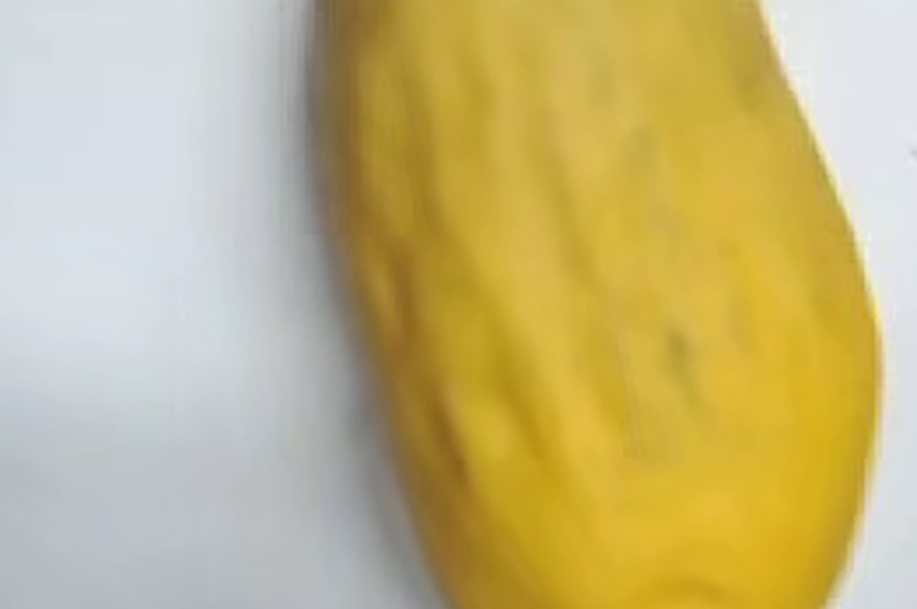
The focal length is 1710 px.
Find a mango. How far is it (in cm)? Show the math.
Location: (589, 264)
Edges: (350, 314), (827, 173)
Size in the image = √((827 − 350)² + (314 − 173)²) = 497 px
Actual size ≈ 5.6 cm
Depth = focal length × actual size ÷ size in the image = 1710 × 5.6 ÷ 497 = 19.3 cm
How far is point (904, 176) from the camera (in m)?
0.24
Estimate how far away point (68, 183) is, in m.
0.22
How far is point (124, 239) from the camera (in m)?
0.22
